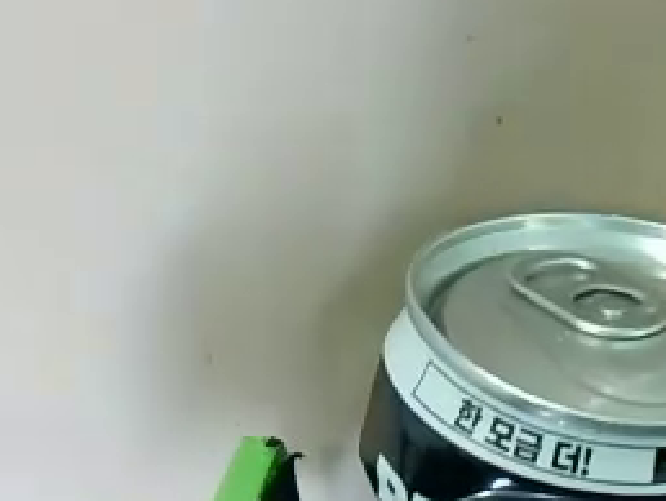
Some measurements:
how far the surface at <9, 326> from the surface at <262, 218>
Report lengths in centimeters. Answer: My estimate is 6.1 centimeters.
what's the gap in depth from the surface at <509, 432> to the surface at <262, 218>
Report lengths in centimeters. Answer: Close to 5.2 centimeters.
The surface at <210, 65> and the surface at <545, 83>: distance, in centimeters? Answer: Roughly 5.3 centimeters in a straight line.
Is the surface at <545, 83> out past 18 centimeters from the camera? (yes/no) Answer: No
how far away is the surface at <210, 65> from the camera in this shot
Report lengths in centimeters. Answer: About 14.7 centimeters from the camera.
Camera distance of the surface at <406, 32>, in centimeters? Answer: That's 13.7 centimeters.
